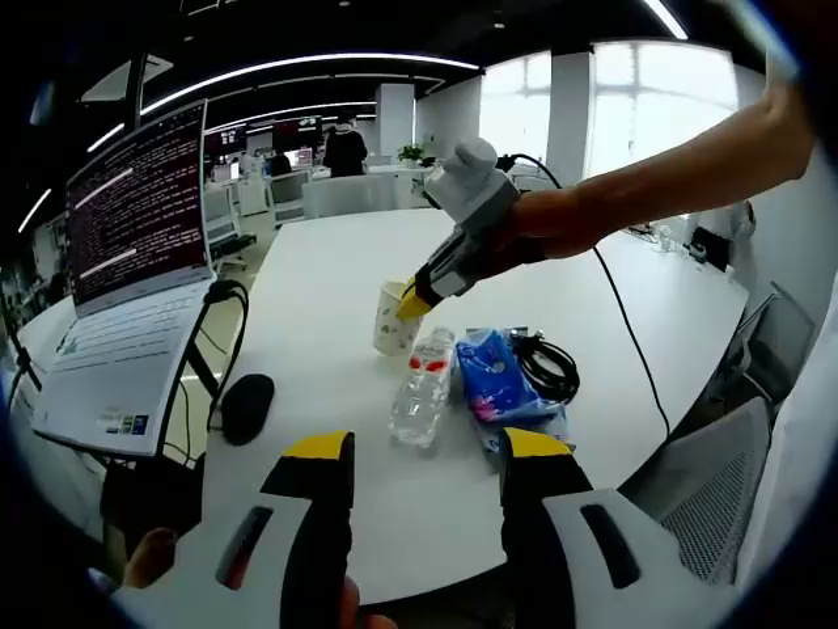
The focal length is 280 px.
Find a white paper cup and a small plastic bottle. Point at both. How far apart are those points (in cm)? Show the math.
White paper cup: at (394, 337), depth ≈ 33.7 cm
Small plastic bottle: at (420, 400), depth ≈ 27.7 cm
Gap in the image plane ≈ 6.9 cm
Depth gap = 33.7 - 27.7 = 6.0 cm
Total distance = √(gap in the image plane² + depth gap²) = √(6.9² + 6.0²) = 9.1 cm
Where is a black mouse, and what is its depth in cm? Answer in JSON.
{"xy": [245, 405], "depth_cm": 26.3}
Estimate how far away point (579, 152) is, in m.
2.354
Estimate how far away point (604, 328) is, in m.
0.456
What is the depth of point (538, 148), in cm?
298.4
